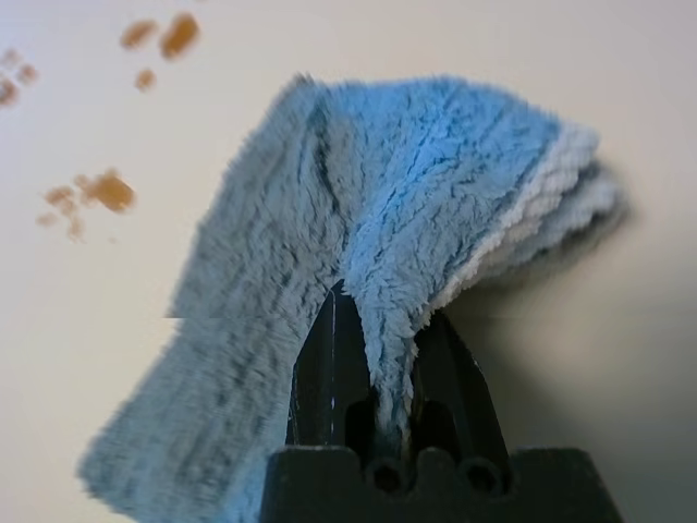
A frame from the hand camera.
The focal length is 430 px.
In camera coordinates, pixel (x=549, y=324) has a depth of 11.7 cm.
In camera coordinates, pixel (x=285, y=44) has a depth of 19.1 cm.
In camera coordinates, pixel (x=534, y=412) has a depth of 11.1 cm.
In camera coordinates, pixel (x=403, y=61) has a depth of 16.3 cm.
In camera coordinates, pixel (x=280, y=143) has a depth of 14.1 cm.
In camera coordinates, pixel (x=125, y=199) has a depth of 18.9 cm.
